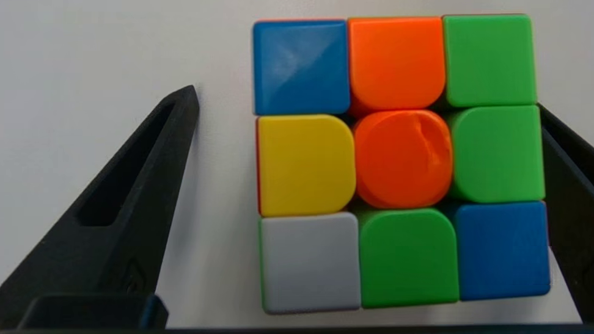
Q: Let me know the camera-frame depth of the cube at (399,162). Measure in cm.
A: Depth: 7.4 centimetres.
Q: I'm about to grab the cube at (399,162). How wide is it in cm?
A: Around 1.9 centimetres, I'd say.
